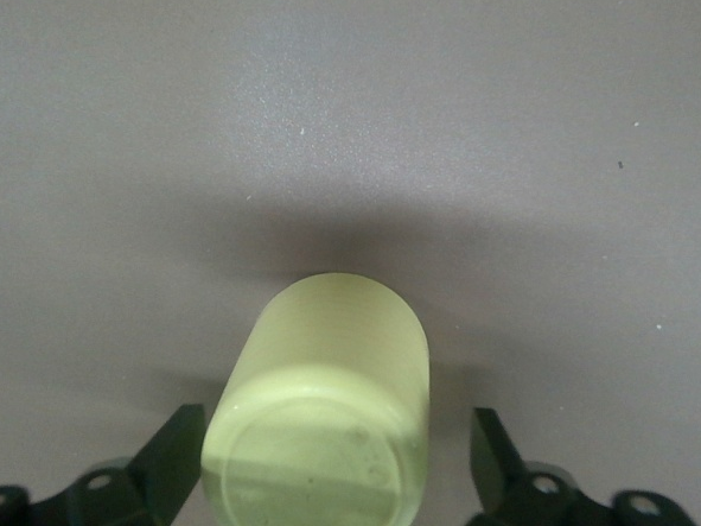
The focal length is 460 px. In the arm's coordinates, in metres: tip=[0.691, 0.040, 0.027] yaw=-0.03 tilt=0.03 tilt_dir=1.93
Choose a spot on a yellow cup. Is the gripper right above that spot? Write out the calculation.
Yellow cup: at (316, 443)
Where the gripper would land: (342, 419)
Gap right in the image ≈ -0.002 m
Gap up in the image ≈ 0.019 m (as if seen from straight overhead; perspective puts the point's pixel below the landing spot)
Image right, in the arm's axes = (cos(yaw), sin(yaw)) = (cos(-0.03), sin(-0.03)) = (1.000, -0.030)
Image up, in the arm's axes = (-sin(yaw), cos(yaw)) = (0.030, 1.000)
Move = gap right × image right + gap up × image up = -0.002 × (1.000, -0.030) + 0.019 × (0.030, 1.000) = (-0.001, 0.019) m
Goal = tip + move = (0.691, 0.040) + (-0.001, 0.019) = (0.690, 0.059) m
Distance to move = √((-0.001)² + 0.019²) = 0.019 m
Lined up (within 0.02 m)? 0.019 < 0.02, so yes
